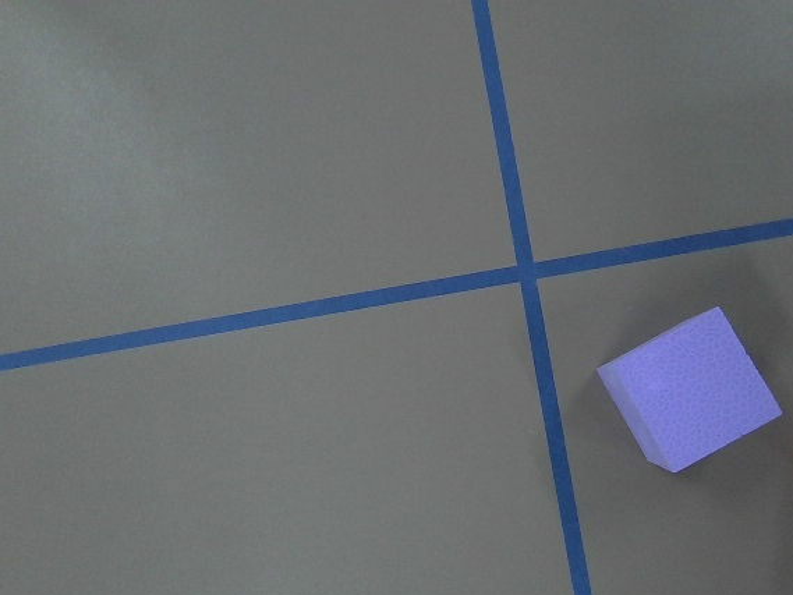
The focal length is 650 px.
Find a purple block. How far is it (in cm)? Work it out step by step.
Position in the image: (690, 389)
Edge pixels: (658, 336), (721, 449)
Apparent span = sqrt((721 - 658)^2 + (449 - 336)^2) = 129 px
Physical span: about 6.3 cm
Distance = focal length * physical span / apparent span = 650 * 6.3 / 129 = 31.7 cm
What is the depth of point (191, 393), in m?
0.401
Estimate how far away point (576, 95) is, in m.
0.392
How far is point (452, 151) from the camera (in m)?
0.396
